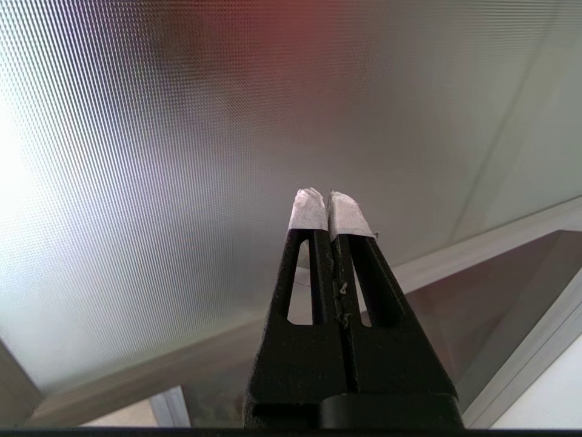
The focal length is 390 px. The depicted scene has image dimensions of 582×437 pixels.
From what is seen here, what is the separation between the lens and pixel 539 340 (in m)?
0.556

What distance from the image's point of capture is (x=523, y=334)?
21.93 inches

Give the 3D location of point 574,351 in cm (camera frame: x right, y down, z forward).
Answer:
(41.0, 19.2, 55.8)

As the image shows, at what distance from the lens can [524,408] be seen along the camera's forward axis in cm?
66.7

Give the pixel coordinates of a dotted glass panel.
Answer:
(145,151)

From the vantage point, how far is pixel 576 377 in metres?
0.554

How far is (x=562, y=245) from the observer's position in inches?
17.56

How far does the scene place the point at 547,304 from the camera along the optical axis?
50.8cm

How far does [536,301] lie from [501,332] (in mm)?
78

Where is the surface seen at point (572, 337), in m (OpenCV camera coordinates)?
(0.396, 0.168, 0.543)

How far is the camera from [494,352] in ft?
1.945

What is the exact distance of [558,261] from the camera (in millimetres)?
459
